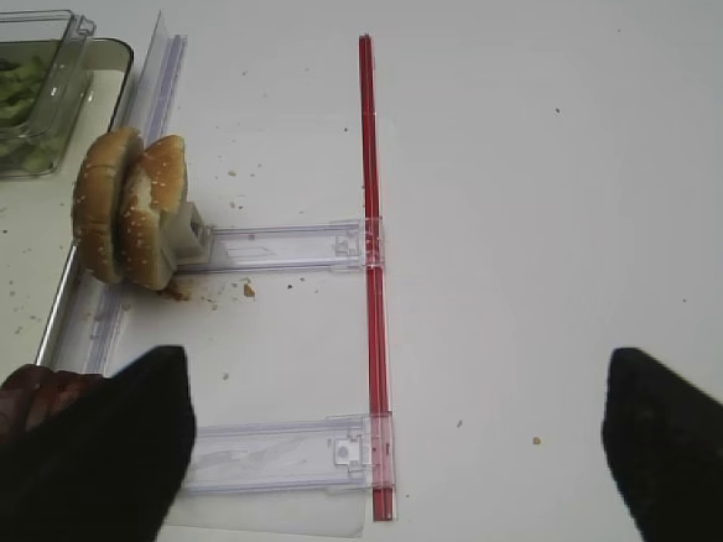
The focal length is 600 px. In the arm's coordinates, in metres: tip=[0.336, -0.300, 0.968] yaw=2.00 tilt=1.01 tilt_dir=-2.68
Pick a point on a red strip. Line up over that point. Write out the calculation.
Red strip: at (369, 259)
Where the gripper would land: below the picture
Offset right in the picture ≈ -0.027 m
Offset up in the picture ≈ 0.174 m
Picture right, in the arm's axes = (cos(yaw), sin(yaw)) = (cos(2.00), sin(2.00)) = (-0.416, 0.909)
Picture up, in the arm's axes = (-sin(yaw), cos(yaw)) = (-0.909, -0.416)
Move = offset right · picture right + offset up · picture up = -0.027 · (-0.416, 0.909) + 0.174 · (-0.909, -0.416) = (-0.147, -0.097) m
Target = tip + move = (0.336, -0.300) + (-0.147, -0.097) = (0.189, -0.397) m
Length of the move = √((-0.147)² + (-0.097)²) = 0.176 m
Lined up already (within 0.02 m)? 0.176 ≥ 0.02, so no
